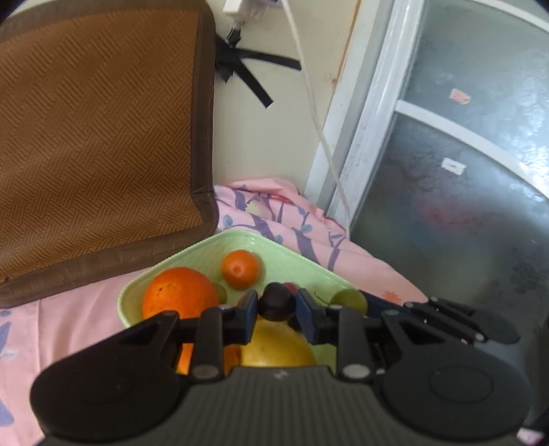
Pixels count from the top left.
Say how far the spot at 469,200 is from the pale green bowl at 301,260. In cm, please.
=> Approx. 30.2 centimetres.
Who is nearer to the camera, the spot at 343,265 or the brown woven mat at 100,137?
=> The brown woven mat at 100,137.
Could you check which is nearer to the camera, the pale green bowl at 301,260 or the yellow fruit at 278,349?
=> The yellow fruit.
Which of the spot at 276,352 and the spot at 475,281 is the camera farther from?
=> The spot at 475,281.
